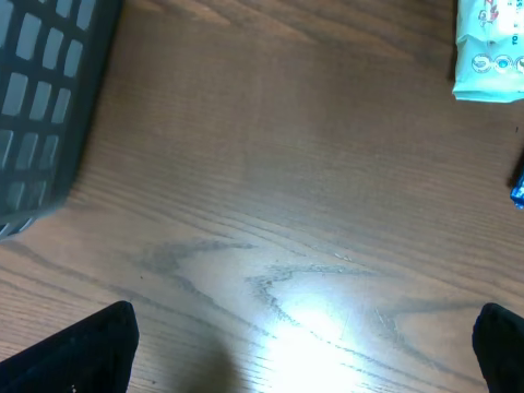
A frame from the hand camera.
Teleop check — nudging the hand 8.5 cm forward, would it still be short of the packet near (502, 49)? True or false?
True

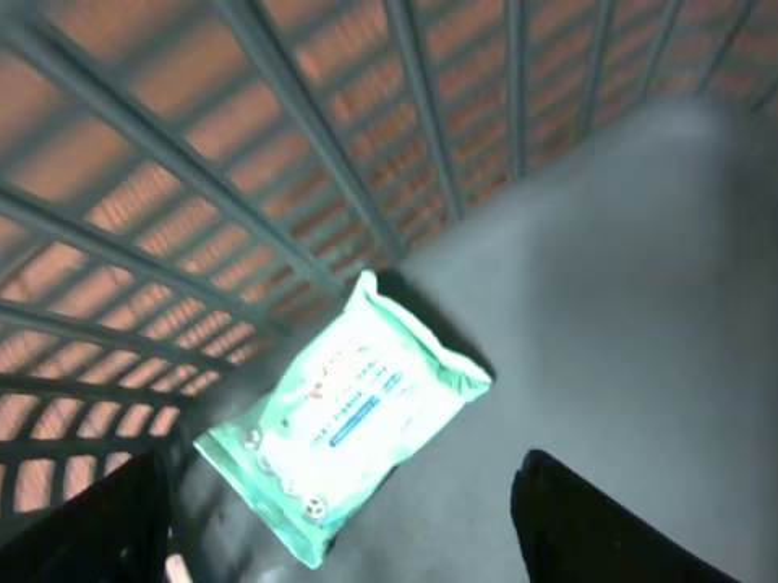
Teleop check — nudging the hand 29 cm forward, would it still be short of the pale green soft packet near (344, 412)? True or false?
False

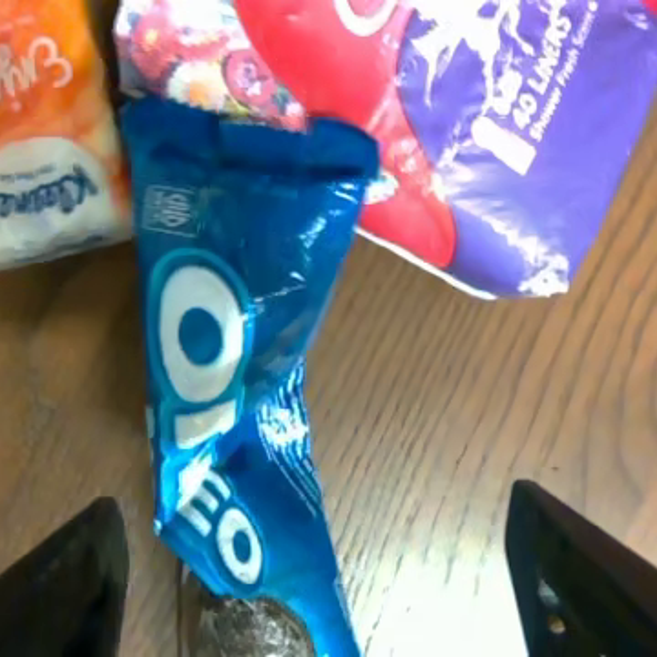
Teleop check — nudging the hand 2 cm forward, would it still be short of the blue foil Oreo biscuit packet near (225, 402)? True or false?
True

